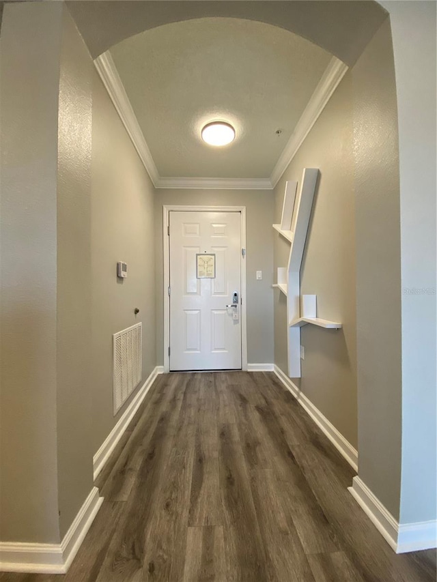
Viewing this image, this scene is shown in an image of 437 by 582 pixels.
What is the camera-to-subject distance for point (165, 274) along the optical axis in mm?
3002

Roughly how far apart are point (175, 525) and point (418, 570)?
35.3 inches

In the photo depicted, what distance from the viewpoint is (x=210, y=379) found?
2781mm

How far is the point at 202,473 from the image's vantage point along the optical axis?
52.0 inches

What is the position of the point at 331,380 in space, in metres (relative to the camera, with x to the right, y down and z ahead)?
(0.74, 0.59, 1.62)

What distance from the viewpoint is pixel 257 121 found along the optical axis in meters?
1.95

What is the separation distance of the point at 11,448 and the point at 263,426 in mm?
1471

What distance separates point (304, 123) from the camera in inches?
75.7

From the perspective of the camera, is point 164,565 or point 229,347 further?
point 229,347

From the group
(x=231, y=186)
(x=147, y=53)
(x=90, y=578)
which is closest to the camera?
(x=90, y=578)

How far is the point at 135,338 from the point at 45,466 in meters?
1.24

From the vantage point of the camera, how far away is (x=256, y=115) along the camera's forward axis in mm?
1887

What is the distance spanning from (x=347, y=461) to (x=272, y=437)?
446 millimetres

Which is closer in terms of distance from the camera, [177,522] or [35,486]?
[35,486]

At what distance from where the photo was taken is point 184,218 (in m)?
3.03

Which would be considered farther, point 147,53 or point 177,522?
point 147,53

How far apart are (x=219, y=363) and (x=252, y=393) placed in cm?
75

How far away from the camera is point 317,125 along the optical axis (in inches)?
70.7

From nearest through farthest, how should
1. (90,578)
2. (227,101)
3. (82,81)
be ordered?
(90,578)
(82,81)
(227,101)

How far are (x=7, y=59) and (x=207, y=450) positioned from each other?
6.71 feet

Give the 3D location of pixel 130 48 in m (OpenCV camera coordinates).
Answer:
(-0.49, -1.33, 1.35)

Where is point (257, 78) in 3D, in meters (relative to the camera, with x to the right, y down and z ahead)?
(0.25, -1.34, 1.55)

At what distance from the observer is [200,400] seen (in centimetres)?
223
